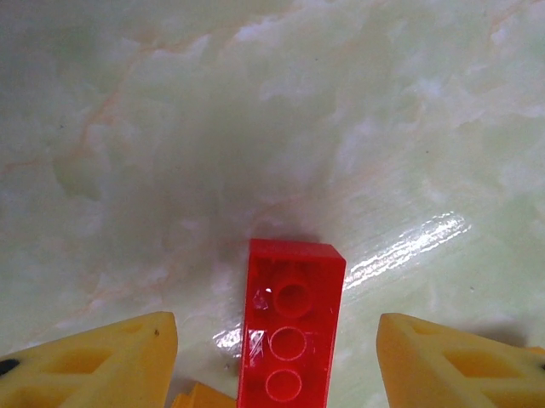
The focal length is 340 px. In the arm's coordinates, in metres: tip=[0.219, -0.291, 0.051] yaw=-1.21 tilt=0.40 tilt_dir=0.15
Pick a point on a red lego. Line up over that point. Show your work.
Red lego: pixel (294, 332)
Spot straight below the gripper: (272, 287)
Offset right in the image ≈ 0.009 m
Offset up in the image ≈ -0.017 m
Image right, in the arm's axes = (cos(yaw), sin(yaw)) = (cos(-1.21), sin(-1.21)) = (0.353, -0.936)
Image up, in the arm's axes = (-sin(yaw), cos(yaw)) = (0.936, 0.353)
Move = offset right × image right + offset up × image up = 0.009 × (0.353, -0.936) + (-0.017) × (0.936, 0.353) = (-0.013, -0.014) m
New position = tip + move = (0.219, -0.291) + (-0.013, -0.014) = (0.206, -0.305) m
Length of the move = √((-0.013)² + (-0.014)²) = 0.019 m
Already lined up (within 0.02 m)? 0.019 < 0.02, so yes
